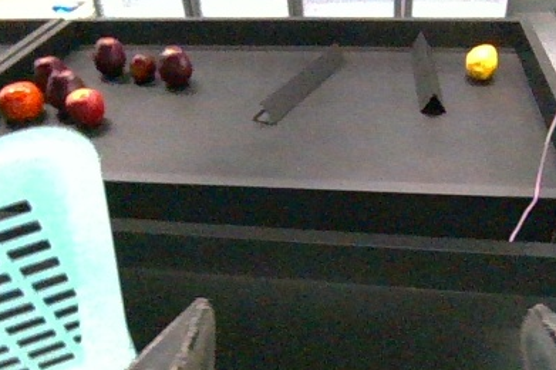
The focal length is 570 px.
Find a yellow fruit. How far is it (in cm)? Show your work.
Pixel: (482, 60)
Edges: (482, 44), (482, 80)
Apparent span = 80 - 44 = 36 px
True span ~ 7.8 cm
Depth = focal length * true span / apparent span = 570 * 7.8 / 36 = 123.5 cm
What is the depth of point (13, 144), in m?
0.28
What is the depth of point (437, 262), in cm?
71.5
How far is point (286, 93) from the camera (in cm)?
116.8
